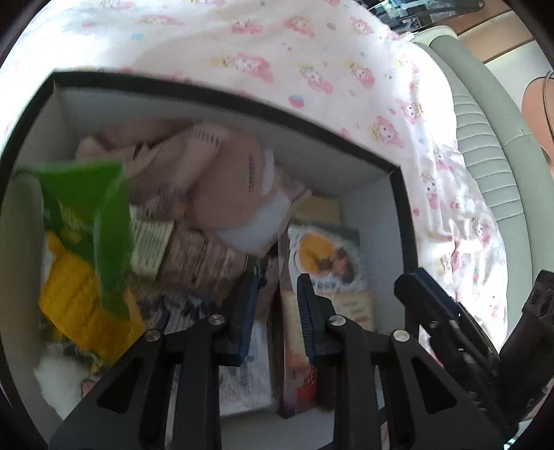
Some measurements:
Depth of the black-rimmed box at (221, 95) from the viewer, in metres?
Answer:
0.102 metres
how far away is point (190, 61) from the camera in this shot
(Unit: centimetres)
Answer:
19.1 centimetres
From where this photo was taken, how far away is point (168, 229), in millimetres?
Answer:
111 millimetres
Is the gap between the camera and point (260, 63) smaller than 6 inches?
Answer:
no
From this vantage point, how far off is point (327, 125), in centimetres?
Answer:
29.8 centimetres
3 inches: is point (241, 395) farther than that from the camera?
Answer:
yes
